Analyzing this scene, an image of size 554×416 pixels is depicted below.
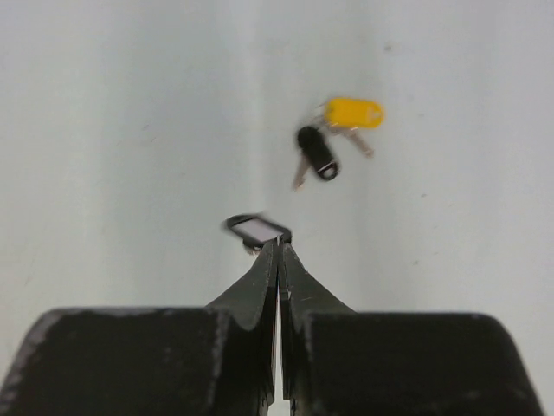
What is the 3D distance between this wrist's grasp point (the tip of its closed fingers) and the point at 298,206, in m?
0.149

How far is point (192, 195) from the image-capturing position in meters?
0.291

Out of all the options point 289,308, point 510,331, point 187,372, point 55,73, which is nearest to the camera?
point 187,372

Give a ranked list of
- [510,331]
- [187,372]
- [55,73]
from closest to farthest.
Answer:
[187,372] < [55,73] < [510,331]

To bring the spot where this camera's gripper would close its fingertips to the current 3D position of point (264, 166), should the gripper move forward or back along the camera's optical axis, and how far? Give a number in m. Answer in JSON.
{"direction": "forward", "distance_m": 0.144}

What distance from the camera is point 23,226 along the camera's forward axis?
285 millimetres

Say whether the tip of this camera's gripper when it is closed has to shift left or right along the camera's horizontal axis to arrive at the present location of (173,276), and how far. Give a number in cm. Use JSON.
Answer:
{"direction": "left", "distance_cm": 9.2}

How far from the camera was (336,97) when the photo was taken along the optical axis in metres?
0.294

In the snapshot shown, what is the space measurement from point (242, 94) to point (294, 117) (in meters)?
0.049

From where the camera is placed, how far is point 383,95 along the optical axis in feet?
0.975

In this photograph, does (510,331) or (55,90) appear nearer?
(55,90)

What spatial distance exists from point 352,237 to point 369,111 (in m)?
0.111

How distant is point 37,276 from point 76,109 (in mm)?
146

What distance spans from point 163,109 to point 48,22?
11.8 centimetres

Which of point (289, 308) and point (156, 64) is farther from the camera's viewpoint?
point (156, 64)

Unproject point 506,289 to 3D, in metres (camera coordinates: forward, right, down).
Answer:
(0.310, 0.209, 0.073)

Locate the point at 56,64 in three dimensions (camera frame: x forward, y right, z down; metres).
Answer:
(0.281, -0.189, -0.122)

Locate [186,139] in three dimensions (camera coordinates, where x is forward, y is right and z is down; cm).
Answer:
(28.9, -8.1, -6.0)

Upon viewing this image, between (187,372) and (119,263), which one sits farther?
(119,263)

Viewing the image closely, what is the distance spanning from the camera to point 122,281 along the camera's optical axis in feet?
0.952

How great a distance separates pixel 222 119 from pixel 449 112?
202 millimetres

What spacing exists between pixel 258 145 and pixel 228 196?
0.167ft

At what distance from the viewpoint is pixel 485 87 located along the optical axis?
11.90 inches

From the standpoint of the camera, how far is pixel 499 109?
0.996 ft

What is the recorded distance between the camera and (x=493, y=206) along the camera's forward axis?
0.307 metres

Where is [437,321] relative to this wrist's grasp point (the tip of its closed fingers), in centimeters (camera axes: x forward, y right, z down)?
(-11.6, 1.7, -0.6)

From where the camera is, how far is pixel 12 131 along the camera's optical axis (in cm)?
28.2
